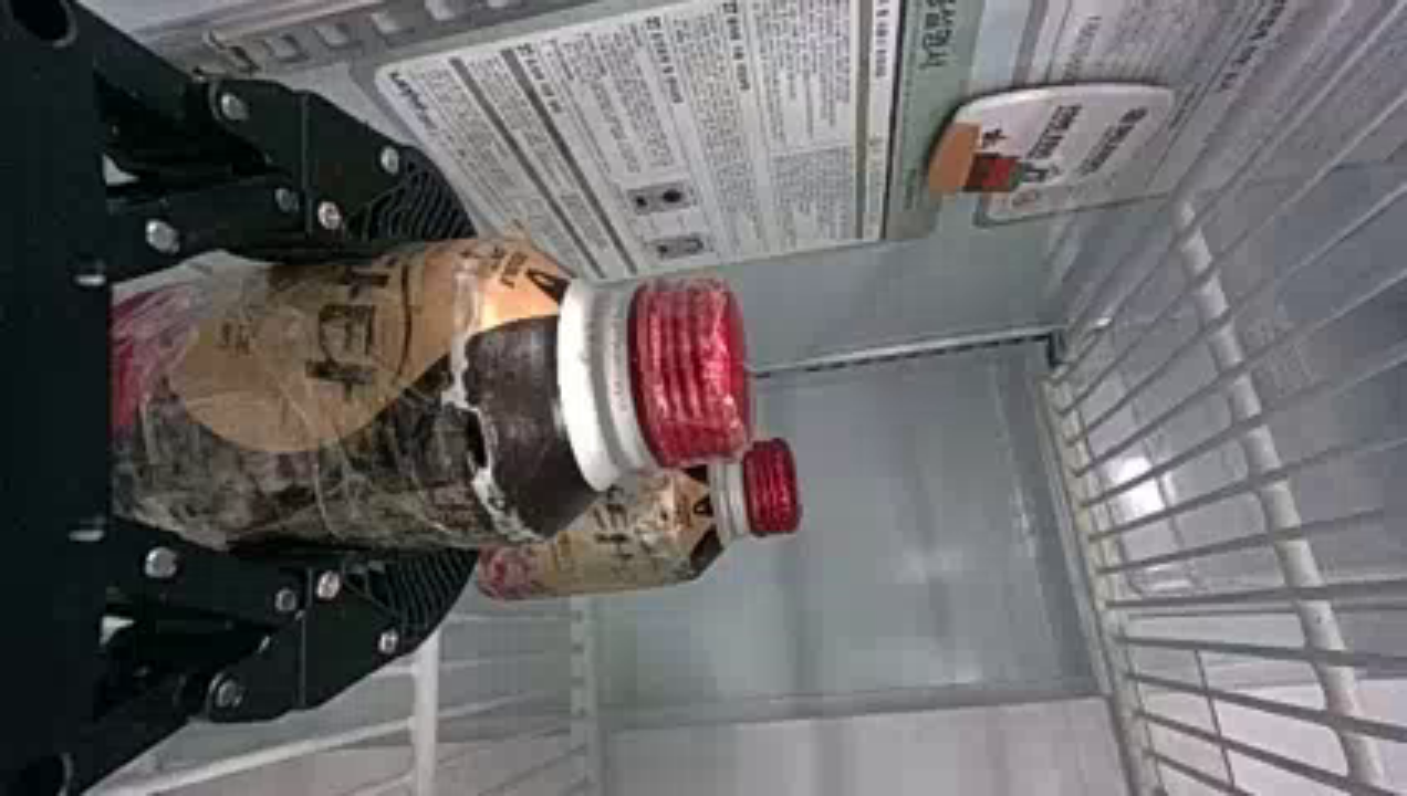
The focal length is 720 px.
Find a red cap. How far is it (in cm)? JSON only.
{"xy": [691, 383], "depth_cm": 12.0}
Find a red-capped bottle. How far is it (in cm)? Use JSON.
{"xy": [652, 535], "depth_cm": 26.1}
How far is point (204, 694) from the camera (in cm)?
10.2
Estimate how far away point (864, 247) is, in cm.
29.5
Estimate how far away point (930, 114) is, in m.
0.22
